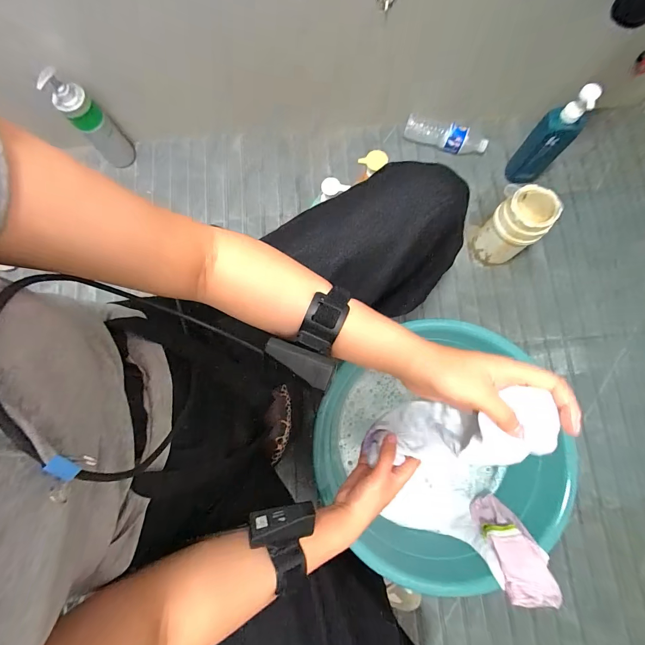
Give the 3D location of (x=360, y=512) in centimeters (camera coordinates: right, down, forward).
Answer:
(4.6, 23.0, 39.9)

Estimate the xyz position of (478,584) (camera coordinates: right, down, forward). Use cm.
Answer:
(22.6, 37.9, 47.7)

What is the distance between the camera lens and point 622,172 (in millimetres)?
848

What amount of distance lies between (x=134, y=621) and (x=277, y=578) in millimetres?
134

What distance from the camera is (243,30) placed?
0.559 metres

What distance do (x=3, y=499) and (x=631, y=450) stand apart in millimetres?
1124

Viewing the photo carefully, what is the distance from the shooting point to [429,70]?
64.6cm

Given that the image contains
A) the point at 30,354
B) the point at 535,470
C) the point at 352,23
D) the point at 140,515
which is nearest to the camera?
the point at 30,354

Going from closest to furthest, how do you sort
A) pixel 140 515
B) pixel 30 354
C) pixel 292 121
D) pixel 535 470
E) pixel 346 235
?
1. pixel 30 354
2. pixel 140 515
3. pixel 346 235
4. pixel 535 470
5. pixel 292 121

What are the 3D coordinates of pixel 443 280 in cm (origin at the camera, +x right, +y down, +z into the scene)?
(34.1, -11.9, 93.1)

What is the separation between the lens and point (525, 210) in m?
0.684

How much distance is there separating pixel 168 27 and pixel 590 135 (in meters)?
0.992

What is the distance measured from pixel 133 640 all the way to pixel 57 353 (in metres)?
0.229

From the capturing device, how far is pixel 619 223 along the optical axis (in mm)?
857

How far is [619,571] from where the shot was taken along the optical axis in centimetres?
72.1

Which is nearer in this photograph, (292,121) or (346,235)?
(346,235)

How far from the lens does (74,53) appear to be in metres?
0.641

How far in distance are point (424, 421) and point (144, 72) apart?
33.06 inches

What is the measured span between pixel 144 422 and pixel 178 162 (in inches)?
32.29

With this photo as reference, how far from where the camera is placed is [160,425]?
311mm

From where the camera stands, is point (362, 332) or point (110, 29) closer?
point (362, 332)

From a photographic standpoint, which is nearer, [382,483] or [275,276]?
[275,276]

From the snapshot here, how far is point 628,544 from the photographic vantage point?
74.0 centimetres
